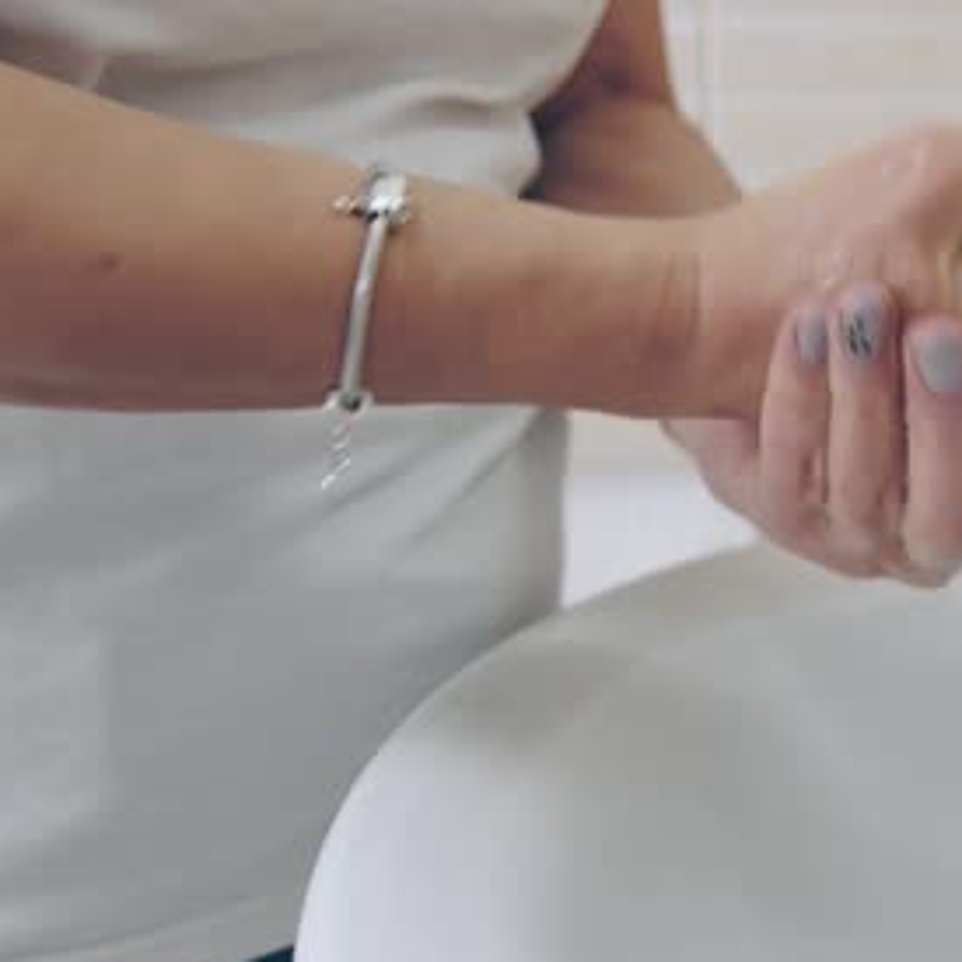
### How far is pixel (43, 841) from me, looking through this camera in centimetres?
Approximately 71.1 cm.

### Between pixel (519, 285) and the silver bracelet at (379, 229), what's the distance in centimetres?
Approximately 3.8 cm.

### I want to know how far the silver bracelet at (379, 229) is from the camera. I need it in centimetres.
Approximately 62.3 cm.

### between pixel (893, 620) and pixel (519, 285) which is further from camera
Pixel (893, 620).

